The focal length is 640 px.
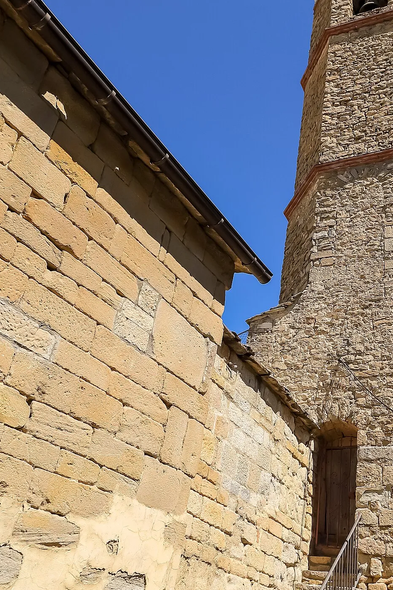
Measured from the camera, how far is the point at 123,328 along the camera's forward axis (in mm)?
3818

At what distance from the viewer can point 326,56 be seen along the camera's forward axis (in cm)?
1270

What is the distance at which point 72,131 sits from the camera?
142 inches

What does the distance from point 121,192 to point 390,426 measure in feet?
19.9

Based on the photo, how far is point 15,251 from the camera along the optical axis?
3216 mm

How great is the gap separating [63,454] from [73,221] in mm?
1209

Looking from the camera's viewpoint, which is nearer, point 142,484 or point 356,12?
point 142,484

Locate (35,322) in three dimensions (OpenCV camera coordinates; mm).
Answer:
(-779, 128, 3289)

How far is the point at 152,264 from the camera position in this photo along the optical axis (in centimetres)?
408

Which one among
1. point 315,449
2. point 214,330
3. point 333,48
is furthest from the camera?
point 333,48

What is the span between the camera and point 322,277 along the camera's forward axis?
33.3 ft

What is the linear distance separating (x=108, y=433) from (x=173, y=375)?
0.67 m

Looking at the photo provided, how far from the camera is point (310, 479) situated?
897 cm

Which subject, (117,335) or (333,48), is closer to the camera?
(117,335)

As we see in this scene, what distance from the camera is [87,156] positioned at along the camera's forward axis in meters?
3.68

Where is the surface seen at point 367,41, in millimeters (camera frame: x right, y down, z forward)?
(3424, -5071, 12250)

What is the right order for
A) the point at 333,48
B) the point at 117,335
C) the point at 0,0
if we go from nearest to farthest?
the point at 0,0 → the point at 117,335 → the point at 333,48

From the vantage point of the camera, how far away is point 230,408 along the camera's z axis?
6.77 metres

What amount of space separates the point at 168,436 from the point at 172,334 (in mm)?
633

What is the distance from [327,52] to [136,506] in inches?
445

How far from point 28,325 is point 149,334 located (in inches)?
36.5

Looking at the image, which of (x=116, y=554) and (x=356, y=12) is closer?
(x=116, y=554)

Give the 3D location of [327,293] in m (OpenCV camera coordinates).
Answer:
(2.09, -0.03, 9.98)
